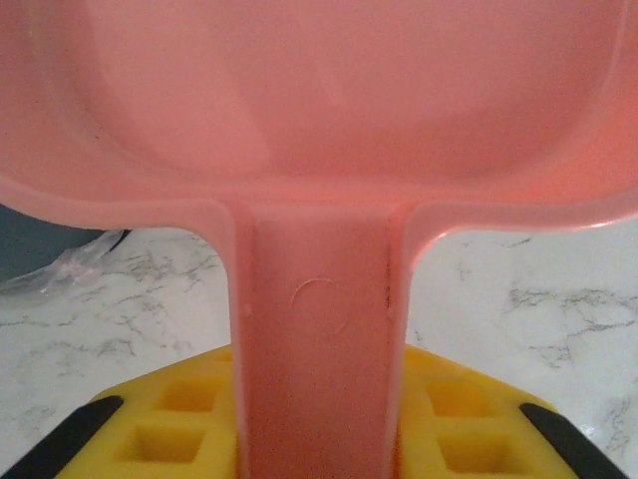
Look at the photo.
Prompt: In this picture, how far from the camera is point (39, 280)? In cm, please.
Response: 24.2 cm

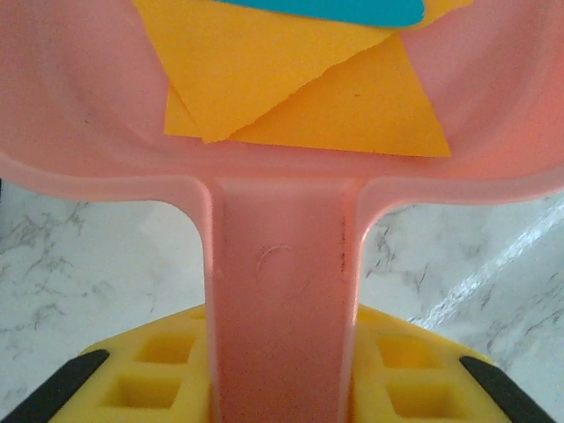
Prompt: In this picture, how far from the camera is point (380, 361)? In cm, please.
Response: 6.1 cm

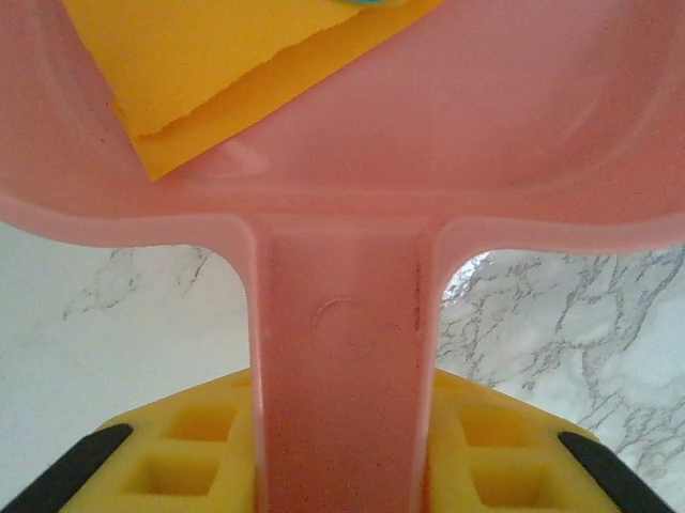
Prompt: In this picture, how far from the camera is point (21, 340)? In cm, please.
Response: 13.8 cm

